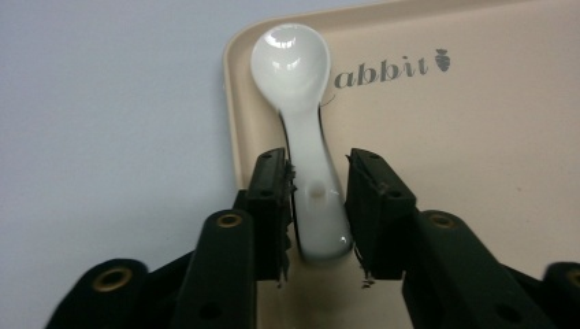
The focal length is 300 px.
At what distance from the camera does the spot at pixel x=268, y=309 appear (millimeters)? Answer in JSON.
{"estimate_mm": 109}
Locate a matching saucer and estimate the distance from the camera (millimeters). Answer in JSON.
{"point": null, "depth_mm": null}
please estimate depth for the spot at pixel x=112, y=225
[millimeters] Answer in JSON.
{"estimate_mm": 130}
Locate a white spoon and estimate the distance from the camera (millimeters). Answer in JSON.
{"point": [301, 115], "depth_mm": 135}
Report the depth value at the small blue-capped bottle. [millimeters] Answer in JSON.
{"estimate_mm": null}
